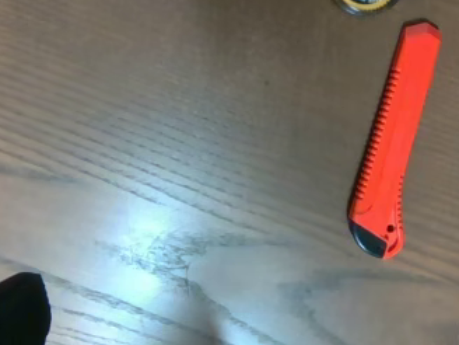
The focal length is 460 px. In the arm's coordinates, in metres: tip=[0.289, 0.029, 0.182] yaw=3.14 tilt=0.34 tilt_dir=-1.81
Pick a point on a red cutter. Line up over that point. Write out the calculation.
Red cutter: pixel (374, 209)
Spot straight below the gripper: (227, 154)
Offset right in the picture ≈ 0.090 m
Offset up in the picture ≈ -0.033 m
Picture right, in the arm's axes = (cos(yaw), sin(yaw)) = (cos(3.14), sin(3.14)) = (-1.000, 0.002)
Picture up, in the arm's axes = (-sin(yaw), cos(yaw)) = (-0.002, -1.000)
Move = offset right × picture right + offset up × picture up = 0.090 × (-1.000, 0.002) + (-0.033) × (-0.002, -1.000) = (-0.090, 0.033) m
Goal = tip + move = (0.289, 0.029) + (-0.090, 0.033) = (0.199, 0.062) m
Length of the move = √((-0.090)² + 0.033²) = 0.096 m
Lined up to begin with (within 0.02 m)? 0.096 ≥ 0.02, so no
